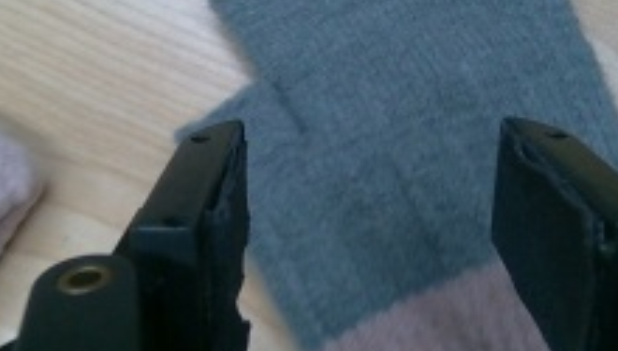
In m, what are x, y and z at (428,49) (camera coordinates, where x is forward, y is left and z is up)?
(0.159, -0.032, 0.034)

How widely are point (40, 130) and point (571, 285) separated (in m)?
0.143

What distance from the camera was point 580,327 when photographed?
2.93 inches

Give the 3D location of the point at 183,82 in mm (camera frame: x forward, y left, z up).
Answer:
(169, 35, 26)

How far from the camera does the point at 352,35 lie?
16.3cm

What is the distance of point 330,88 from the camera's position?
160 mm

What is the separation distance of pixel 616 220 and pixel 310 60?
0.107 meters

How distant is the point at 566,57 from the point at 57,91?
140 millimetres

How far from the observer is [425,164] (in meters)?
0.151

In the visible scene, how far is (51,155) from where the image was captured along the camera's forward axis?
16.7cm

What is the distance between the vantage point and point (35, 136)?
6.63 inches

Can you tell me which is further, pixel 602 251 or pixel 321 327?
pixel 321 327

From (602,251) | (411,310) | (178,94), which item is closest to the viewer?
(602,251)

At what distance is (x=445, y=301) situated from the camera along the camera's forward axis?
13.9 cm

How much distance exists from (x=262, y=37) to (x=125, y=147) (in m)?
0.048

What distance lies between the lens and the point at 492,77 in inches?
6.20

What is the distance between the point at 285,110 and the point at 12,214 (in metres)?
0.073

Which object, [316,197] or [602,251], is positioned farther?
[316,197]

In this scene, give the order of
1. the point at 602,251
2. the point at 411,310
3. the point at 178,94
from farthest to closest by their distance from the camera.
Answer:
the point at 178,94 > the point at 411,310 > the point at 602,251

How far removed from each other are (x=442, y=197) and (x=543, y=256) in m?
0.063

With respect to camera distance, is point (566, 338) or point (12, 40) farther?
point (12, 40)

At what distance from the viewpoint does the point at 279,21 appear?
6.58 inches

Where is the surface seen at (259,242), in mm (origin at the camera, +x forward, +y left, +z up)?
(151, 12, -16)
